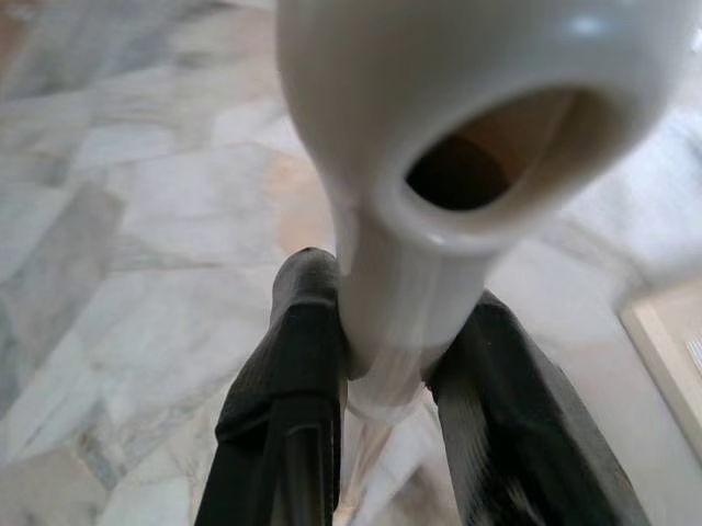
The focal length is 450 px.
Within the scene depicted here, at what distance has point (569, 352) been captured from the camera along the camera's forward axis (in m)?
0.678

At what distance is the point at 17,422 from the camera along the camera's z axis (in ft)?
3.293

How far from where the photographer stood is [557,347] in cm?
68.6

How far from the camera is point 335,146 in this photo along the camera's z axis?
0.062 m

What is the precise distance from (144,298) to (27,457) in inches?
16.95

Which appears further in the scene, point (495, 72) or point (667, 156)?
point (667, 156)

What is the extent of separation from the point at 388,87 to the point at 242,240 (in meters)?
0.897

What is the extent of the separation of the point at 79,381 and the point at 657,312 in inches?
44.39

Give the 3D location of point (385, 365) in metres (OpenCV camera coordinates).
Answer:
(0.005, 0.018, 0.073)

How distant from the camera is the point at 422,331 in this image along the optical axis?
6.5 cm

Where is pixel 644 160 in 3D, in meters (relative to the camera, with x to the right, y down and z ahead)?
(0.483, -0.164, 0.723)

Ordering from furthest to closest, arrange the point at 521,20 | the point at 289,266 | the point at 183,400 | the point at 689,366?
the point at 183,400, the point at 689,366, the point at 289,266, the point at 521,20

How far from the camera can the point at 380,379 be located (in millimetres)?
78

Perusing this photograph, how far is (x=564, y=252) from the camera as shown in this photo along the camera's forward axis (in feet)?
2.378

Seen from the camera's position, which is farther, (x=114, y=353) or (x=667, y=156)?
(x=114, y=353)

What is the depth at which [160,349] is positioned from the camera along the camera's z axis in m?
0.920

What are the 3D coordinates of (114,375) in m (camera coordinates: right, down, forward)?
(-0.513, 0.250, 0.944)

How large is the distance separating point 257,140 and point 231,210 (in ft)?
0.559

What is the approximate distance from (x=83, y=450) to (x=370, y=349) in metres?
1.093

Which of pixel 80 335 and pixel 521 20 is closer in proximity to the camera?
pixel 521 20

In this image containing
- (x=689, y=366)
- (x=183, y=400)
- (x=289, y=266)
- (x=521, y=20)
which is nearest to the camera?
(x=521, y=20)

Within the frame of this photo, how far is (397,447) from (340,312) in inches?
28.17

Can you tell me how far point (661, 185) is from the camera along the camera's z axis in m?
0.704
